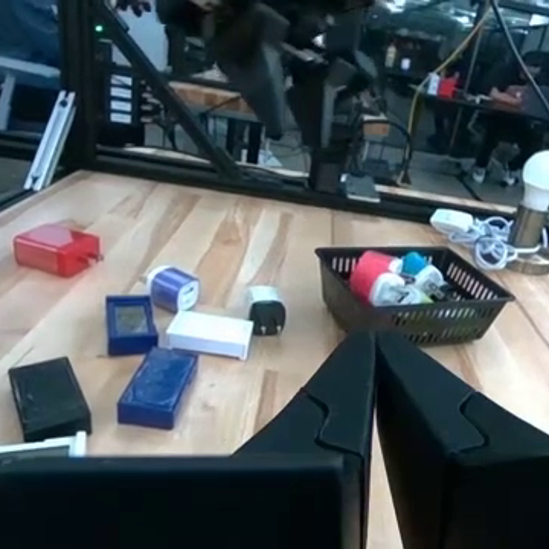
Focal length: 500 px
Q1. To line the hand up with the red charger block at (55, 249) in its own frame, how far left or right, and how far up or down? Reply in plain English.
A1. Move 26.1 centimetres left and 7.6 centimetres down.

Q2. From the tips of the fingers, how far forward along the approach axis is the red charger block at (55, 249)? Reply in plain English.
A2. The red charger block at (55, 249): 32.2 centimetres.

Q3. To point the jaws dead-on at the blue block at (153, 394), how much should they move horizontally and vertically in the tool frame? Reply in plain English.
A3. Jog 12.6 centimetres left and 12.2 centimetres down.

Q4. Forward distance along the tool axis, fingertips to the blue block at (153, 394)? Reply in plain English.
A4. 16.7 centimetres along the approach axis.

